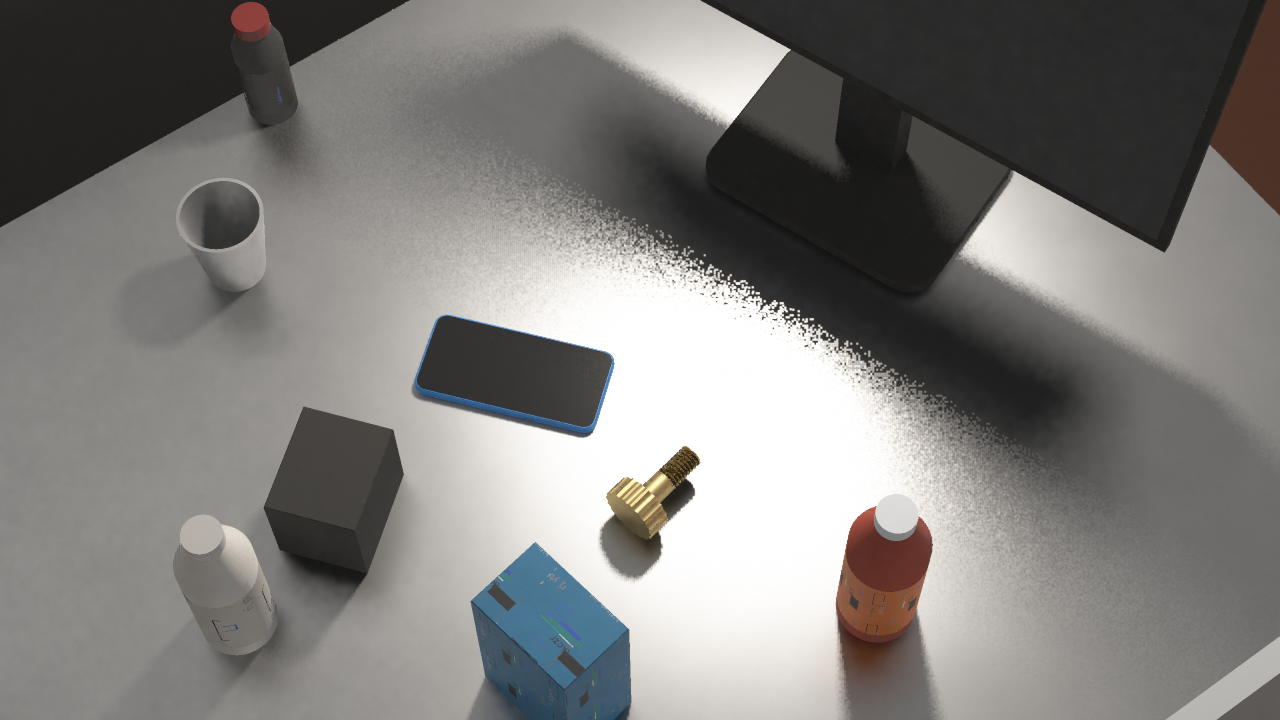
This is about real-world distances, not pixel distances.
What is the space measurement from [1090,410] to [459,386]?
0.502 meters

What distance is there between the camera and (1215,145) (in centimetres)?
280.8

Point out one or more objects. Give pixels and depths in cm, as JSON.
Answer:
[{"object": "monitor", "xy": [991, 87], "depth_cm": 167.8}, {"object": "phone", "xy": [515, 373], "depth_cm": 178.9}]

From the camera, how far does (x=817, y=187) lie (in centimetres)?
186.7

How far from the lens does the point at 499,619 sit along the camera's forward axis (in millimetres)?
1537

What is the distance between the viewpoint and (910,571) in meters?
1.582

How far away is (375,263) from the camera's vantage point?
1.847m

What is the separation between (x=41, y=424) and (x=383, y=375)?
27.3 cm

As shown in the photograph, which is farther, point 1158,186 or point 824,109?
point 824,109

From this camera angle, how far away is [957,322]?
5.963 ft

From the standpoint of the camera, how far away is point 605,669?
1555mm

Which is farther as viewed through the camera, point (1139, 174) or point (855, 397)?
point (855, 397)

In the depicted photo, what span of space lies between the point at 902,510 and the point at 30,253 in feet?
2.535

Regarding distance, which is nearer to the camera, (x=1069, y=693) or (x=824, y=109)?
(x=1069, y=693)

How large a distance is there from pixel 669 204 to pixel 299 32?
1.718 ft

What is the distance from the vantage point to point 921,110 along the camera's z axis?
1757 mm

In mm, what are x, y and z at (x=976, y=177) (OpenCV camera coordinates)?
(281, -152, 1870)

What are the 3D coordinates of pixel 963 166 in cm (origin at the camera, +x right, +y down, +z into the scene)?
(27.1, -16.2, 187.5)
